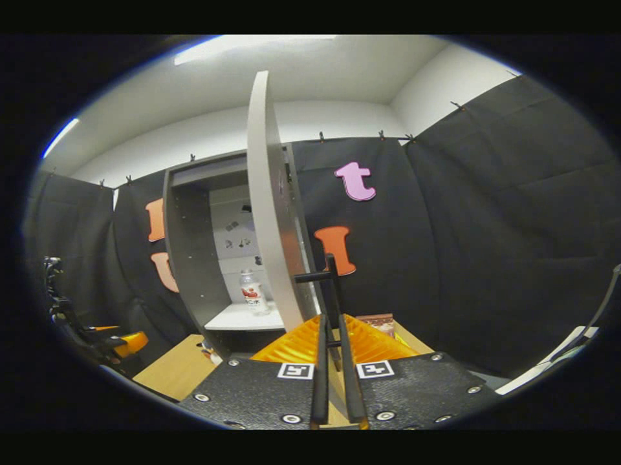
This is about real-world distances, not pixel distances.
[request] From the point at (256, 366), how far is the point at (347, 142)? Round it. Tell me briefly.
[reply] Around 141 cm, point to point.
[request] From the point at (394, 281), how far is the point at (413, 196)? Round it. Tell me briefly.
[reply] Around 60 cm, point to point.
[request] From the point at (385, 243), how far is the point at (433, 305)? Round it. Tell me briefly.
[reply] Around 57 cm, point to point.
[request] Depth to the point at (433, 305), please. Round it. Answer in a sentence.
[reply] It's 105 cm away.
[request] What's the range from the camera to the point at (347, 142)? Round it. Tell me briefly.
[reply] Close to 124 cm.
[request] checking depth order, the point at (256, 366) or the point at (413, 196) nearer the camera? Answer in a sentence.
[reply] The point at (256, 366) is nearer the lens.
